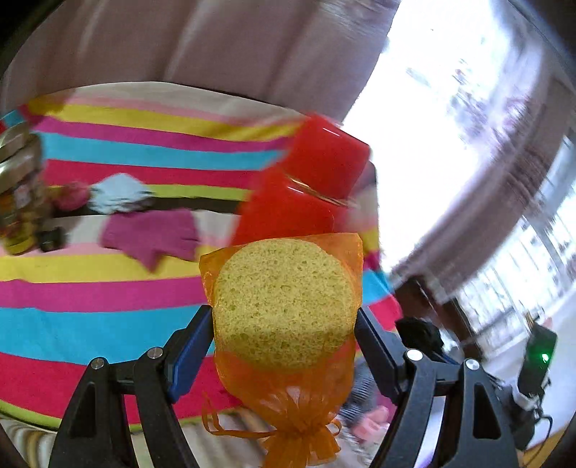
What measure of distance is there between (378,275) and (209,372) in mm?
365

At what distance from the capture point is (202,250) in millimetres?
308

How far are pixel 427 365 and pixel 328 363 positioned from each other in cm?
5.1

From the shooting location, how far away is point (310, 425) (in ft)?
0.289

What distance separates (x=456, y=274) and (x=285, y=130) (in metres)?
1.630

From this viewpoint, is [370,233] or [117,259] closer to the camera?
[117,259]

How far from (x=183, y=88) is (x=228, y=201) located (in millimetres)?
325

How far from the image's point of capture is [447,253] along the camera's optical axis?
1407mm

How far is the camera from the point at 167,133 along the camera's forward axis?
0.424 meters

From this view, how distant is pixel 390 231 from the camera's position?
50.12 inches

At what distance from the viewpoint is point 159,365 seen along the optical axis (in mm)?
64

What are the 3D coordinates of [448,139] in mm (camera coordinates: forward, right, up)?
(780, 826, 540)

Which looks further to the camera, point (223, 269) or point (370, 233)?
point (370, 233)

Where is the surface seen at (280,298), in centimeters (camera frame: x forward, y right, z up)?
(10.1, -0.1, -2.4)

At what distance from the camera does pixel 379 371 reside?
0.074 meters

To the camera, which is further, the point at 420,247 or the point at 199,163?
the point at 420,247

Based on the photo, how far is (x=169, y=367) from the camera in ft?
0.209
